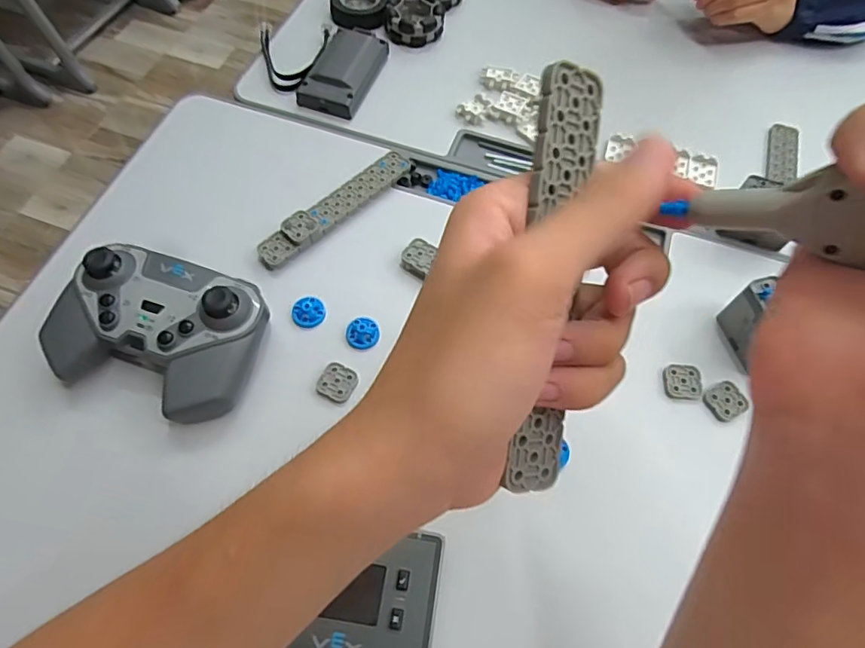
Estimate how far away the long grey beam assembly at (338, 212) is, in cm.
43.9
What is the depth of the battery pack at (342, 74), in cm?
51.0
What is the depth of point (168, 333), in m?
0.338
